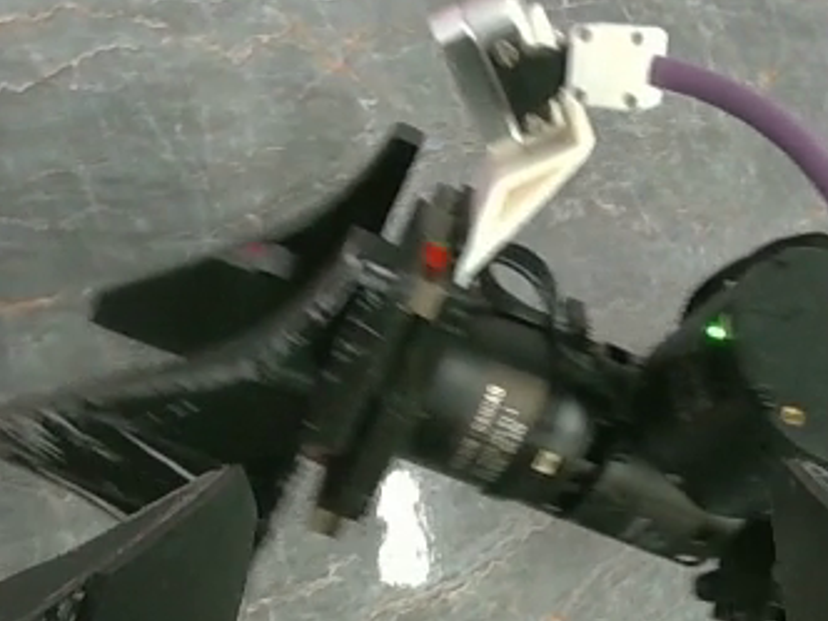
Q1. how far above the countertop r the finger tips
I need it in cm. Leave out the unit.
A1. 23.2

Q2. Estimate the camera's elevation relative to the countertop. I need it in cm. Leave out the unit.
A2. 34.5

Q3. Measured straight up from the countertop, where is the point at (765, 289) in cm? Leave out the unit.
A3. 22.2

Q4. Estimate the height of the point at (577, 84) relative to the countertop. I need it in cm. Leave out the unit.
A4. 19.6

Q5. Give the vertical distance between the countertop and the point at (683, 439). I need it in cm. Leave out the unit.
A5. 19.3

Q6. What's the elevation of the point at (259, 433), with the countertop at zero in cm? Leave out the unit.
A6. 12.3

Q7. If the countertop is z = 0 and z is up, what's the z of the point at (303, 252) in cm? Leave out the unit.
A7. 7.5

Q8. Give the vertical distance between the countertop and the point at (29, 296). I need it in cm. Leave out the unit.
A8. 0.0

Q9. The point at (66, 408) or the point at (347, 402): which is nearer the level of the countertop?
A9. point at (66, 408)

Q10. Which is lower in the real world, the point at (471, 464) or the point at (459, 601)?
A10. point at (459, 601)

